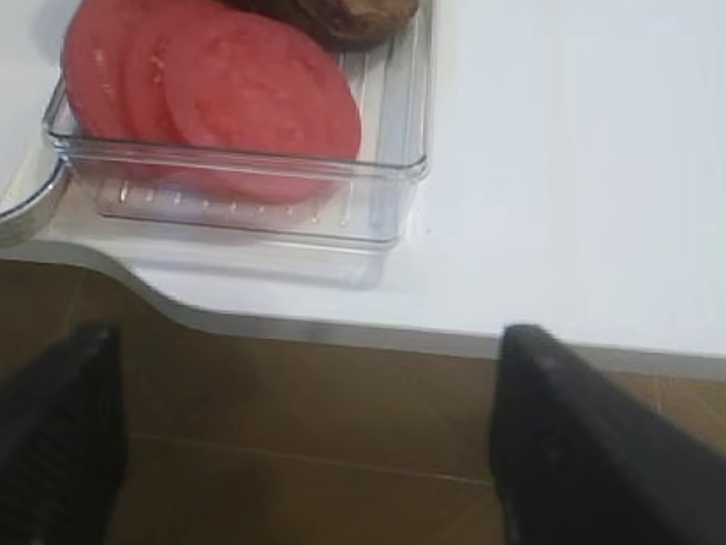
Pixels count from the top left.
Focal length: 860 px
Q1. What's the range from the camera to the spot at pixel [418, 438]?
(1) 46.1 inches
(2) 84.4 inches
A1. 1

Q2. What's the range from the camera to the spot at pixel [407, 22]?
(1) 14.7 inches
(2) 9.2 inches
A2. 1

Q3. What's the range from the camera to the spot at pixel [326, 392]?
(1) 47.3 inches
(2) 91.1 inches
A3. 1

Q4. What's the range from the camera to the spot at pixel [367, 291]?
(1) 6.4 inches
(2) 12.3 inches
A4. 2

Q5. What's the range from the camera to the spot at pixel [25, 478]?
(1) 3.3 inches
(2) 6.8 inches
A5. 1

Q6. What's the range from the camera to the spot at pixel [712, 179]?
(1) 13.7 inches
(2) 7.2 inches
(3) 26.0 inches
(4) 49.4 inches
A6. 1

